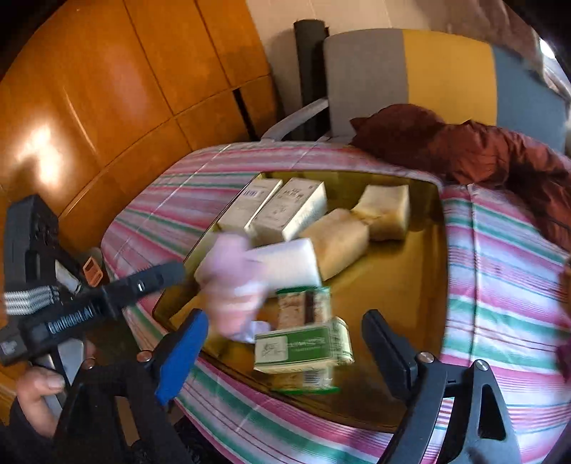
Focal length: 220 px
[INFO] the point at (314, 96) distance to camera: 91 cm
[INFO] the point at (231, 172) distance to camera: 51 cm
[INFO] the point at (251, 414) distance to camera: 17 cm
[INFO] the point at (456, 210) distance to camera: 25 cm
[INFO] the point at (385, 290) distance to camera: 21 cm
